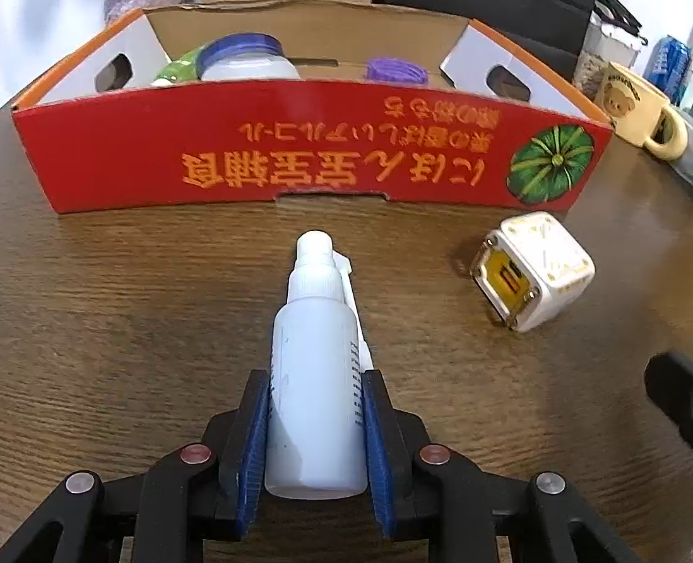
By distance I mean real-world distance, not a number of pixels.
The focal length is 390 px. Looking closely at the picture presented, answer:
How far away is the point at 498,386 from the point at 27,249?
0.779ft

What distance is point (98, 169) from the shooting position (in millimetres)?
156

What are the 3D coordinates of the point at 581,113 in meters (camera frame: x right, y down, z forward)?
(0.150, -0.104, 0.196)

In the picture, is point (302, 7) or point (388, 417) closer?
point (388, 417)

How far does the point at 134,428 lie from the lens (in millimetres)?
113

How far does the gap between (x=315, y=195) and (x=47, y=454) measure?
175mm

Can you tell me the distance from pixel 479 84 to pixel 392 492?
331mm

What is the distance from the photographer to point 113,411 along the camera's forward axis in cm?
11.5

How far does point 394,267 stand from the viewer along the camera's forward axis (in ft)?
0.58

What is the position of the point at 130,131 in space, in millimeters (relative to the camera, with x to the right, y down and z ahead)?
(-94, -67, 144)

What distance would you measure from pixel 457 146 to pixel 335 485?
0.518 ft

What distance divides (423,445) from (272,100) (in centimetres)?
13.7

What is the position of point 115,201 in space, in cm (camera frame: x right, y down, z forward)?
(-12.0, -4.2, 17.4)

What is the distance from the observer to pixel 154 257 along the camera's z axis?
16.3 centimetres

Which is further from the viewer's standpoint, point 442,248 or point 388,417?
point 442,248

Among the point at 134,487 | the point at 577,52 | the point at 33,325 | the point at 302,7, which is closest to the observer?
the point at 134,487

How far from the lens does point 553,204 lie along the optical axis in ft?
0.71

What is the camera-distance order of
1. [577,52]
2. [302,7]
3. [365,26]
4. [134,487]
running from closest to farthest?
[134,487]
[302,7]
[365,26]
[577,52]

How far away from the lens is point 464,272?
0.18 m

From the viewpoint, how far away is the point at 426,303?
0.542ft

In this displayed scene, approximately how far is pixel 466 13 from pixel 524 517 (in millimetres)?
440

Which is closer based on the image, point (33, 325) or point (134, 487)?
point (134, 487)

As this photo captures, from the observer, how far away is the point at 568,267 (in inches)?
5.69
